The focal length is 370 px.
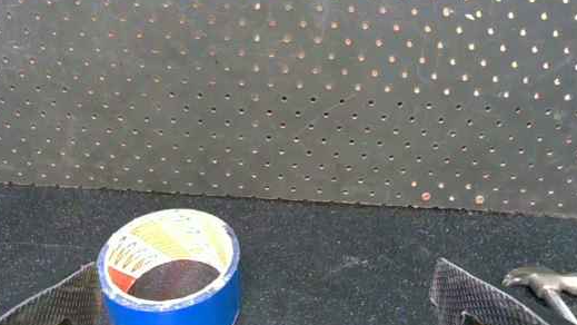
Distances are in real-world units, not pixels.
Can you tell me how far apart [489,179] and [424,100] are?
103mm

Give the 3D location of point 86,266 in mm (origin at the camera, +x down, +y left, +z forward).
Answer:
(27, 52, 90)

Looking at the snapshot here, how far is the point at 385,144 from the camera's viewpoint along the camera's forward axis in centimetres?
33.9

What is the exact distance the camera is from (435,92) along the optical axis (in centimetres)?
31.9

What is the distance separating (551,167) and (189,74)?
33.9 centimetres

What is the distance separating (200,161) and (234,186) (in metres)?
0.04

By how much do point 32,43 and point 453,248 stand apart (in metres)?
0.41

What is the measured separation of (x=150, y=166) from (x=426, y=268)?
0.27 m

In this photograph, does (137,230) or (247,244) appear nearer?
(137,230)

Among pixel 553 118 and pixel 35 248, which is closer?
pixel 35 248

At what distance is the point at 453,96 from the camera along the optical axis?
320mm

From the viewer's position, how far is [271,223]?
0.34 m

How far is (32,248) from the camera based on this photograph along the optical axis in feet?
0.97

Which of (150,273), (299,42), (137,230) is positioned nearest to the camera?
(137,230)

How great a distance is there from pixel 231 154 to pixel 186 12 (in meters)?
0.13

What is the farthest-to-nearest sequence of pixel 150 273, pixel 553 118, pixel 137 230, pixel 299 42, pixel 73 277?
pixel 553 118, pixel 299 42, pixel 150 273, pixel 137 230, pixel 73 277

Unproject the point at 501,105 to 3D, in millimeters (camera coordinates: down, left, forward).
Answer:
(-50, -183, 322)

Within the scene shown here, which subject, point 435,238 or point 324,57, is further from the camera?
point 435,238

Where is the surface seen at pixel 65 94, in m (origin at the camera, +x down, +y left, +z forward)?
(-0.064, 0.209, 0.326)

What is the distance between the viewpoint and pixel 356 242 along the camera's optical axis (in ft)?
1.06

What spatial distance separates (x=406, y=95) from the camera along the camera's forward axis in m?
0.32

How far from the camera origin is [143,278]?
0.911ft

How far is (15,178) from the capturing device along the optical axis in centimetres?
36.2
